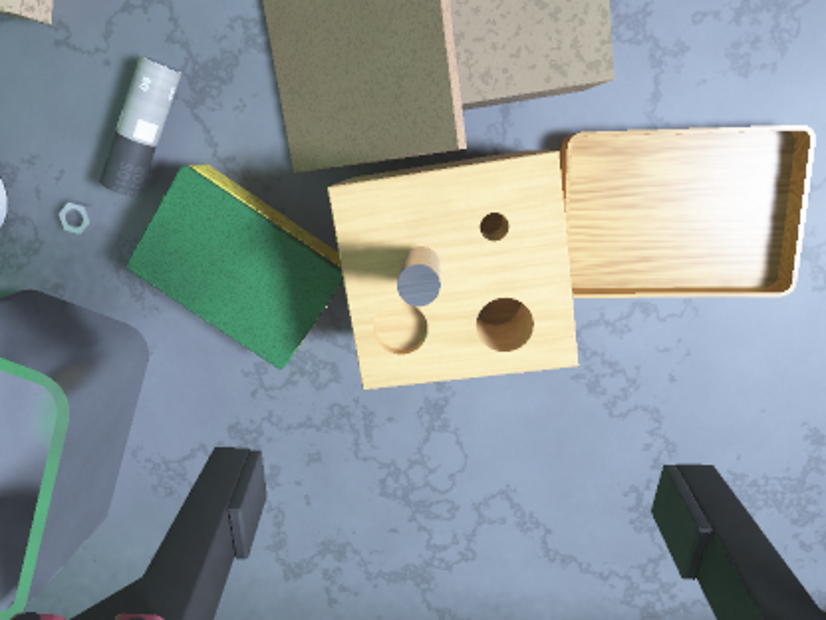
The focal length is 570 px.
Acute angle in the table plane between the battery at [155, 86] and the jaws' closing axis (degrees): 66
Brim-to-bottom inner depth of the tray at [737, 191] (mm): 12
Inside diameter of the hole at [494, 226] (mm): 12
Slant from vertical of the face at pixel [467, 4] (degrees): 90
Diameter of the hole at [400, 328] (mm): 24
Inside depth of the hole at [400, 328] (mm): 6
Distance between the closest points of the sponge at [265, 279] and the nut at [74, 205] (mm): 36
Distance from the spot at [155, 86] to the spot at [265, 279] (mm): 111
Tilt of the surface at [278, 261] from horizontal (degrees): 0
